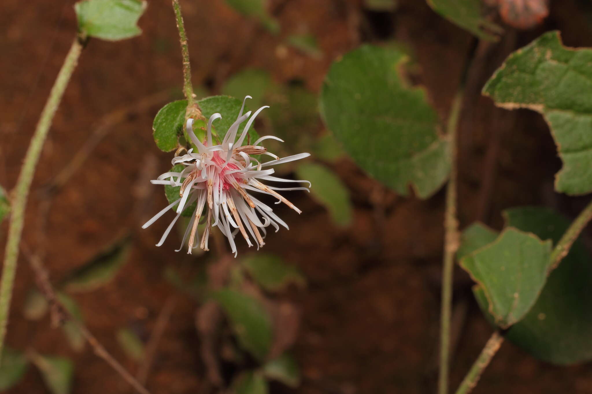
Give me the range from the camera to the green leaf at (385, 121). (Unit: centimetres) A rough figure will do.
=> 13 cm
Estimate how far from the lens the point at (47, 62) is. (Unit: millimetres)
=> 173 mm
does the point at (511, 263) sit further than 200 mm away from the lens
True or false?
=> False
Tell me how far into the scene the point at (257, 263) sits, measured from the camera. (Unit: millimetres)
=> 170 mm
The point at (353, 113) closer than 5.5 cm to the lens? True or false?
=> False
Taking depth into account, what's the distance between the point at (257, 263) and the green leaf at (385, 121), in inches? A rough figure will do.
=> 2 in
